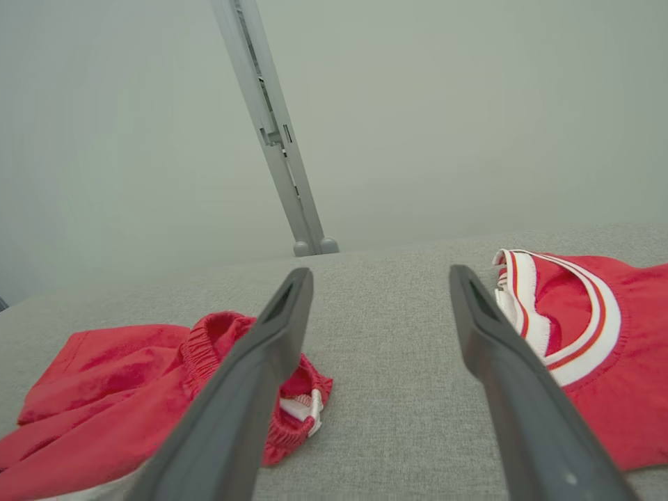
The garment @ (103, 375) has a depth from the camera of 28.9cm.
From the camera's viewpoint, the closer of the spot at (656, 122) and the spot at (204, 218) is the spot at (656, 122).
The depth of the spot at (662, 118) is 54.7cm.
